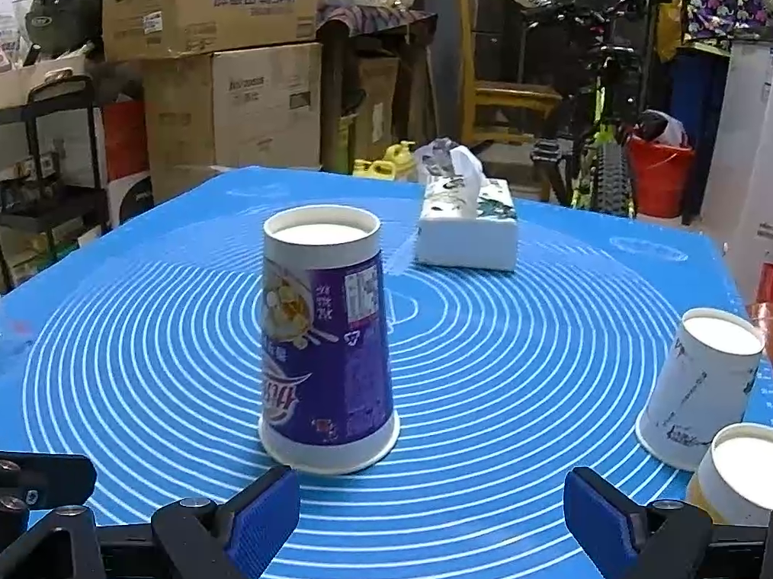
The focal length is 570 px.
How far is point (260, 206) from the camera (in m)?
0.639
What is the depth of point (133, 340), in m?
0.381
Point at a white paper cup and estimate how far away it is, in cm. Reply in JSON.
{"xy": [707, 375], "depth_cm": 28.2}
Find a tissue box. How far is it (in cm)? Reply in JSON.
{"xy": [452, 238], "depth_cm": 50.0}
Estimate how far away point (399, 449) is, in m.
0.310
